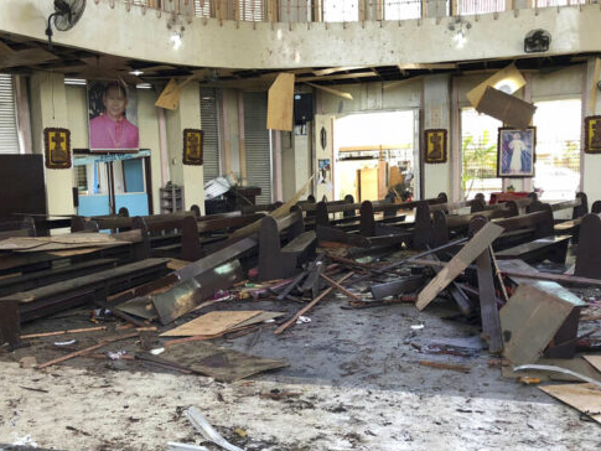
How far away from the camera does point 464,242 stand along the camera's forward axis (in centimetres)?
828

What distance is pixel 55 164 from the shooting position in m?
13.4

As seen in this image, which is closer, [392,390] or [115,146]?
[392,390]

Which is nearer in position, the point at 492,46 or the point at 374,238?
the point at 374,238

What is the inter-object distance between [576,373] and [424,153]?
1287 centimetres

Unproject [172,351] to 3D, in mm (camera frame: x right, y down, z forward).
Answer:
(-1106, 1090, 5533)

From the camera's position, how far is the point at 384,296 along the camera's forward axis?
751 centimetres

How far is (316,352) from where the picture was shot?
5.54 metres

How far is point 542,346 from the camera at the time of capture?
484 centimetres

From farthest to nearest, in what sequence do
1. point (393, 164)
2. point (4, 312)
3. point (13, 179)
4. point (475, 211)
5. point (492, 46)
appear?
point (393, 164) > point (492, 46) > point (475, 211) > point (13, 179) > point (4, 312)

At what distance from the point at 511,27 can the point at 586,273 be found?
797 cm

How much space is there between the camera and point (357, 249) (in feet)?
35.2

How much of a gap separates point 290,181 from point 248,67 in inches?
161

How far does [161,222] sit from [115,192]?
6.75 m

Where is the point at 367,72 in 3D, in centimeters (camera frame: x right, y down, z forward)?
(162, -374, 1627)

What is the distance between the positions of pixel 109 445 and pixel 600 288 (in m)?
6.63

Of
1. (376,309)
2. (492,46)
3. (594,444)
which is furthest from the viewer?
(492,46)

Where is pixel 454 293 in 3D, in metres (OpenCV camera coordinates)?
(1.61, 0.72, 6.95)

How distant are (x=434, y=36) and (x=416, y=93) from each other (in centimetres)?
266

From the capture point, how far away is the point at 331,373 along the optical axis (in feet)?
16.3

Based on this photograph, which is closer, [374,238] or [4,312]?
[4,312]

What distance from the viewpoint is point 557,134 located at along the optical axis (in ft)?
54.6

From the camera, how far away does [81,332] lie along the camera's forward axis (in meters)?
6.31
